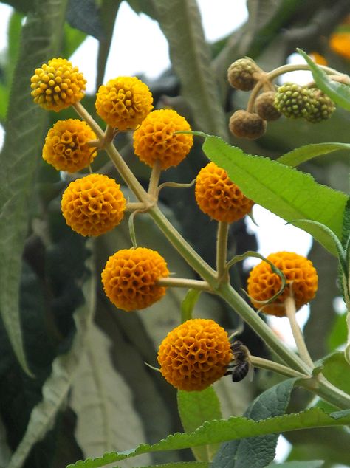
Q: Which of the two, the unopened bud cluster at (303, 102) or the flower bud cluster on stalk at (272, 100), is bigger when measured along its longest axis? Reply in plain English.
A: I'd go with the flower bud cluster on stalk.
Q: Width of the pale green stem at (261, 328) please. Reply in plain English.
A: Around 5 mm across.
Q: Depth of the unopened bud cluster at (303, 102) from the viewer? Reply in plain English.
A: Roughly 542 mm.
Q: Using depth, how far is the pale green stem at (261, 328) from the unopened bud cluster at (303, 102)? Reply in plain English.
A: Best guess: 96 mm.
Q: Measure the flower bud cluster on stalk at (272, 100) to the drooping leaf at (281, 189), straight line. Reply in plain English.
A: About 50 mm, straight-line.
